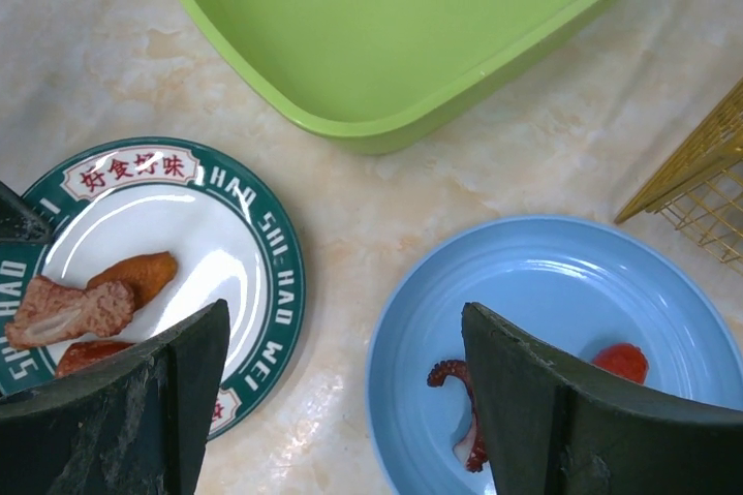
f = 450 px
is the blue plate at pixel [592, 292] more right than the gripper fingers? yes
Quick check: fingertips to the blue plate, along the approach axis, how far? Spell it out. seven centimetres
